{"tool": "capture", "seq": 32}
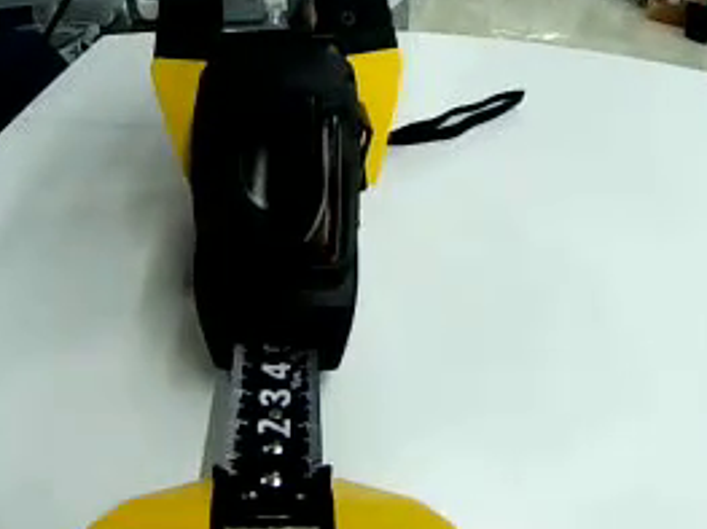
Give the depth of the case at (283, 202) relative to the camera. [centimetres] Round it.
14

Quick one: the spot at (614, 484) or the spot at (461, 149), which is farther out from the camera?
spot at (461, 149)

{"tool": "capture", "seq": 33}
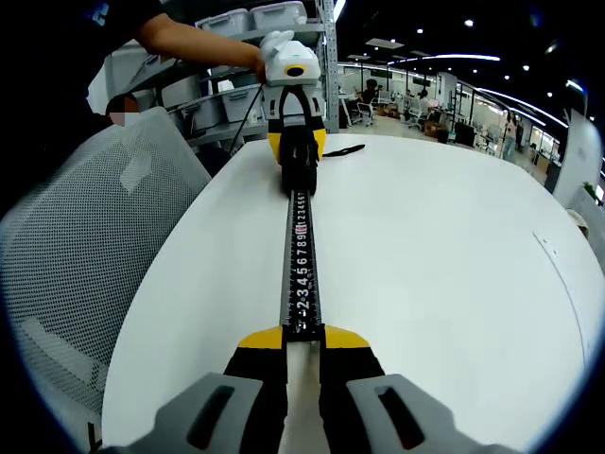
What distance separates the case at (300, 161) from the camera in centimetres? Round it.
24

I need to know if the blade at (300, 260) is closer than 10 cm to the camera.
no

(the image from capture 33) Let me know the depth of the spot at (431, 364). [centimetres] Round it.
10

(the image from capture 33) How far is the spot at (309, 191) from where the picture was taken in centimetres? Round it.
25

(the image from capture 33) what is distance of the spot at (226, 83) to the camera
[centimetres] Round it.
214

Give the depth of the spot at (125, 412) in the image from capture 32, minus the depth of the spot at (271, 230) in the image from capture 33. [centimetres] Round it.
-6

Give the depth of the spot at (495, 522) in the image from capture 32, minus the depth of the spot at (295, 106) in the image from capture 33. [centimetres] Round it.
-85

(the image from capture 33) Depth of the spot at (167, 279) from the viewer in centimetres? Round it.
16

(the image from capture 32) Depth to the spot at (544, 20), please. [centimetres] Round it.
327

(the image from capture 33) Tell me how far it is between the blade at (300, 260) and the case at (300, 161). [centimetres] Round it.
13

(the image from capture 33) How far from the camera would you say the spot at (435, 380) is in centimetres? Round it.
9

